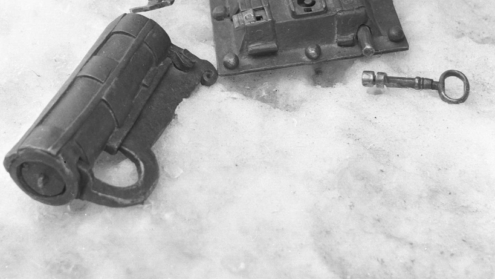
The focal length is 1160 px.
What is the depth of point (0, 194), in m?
0.951
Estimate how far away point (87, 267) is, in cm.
90.6
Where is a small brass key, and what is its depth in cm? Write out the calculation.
Pixel: (419, 83)
Opposite edges: (362, 78), (469, 88)
Size in pixels = sqrt((469 - 362)**2 + (88 - 78)**2) = 107 px
Real size ~ 9.2 cm
Distance from the camera = focal length * real size / size in pixels = 1160 * 9.2 / 107 = 99.7 cm
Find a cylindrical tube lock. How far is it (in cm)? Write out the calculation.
Pixel: (108, 116)
Opposite edges: (35, 198), (171, 43)
Size in pixels = sqrt((171 - 35)**2 + (198 - 43)**2) = 206 px
Real size ~ 16.7 cm
Distance from the camera = focal length * real size / size in pixels = 1160 * 16.7 / 206 = 94.0 cm
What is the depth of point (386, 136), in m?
0.979
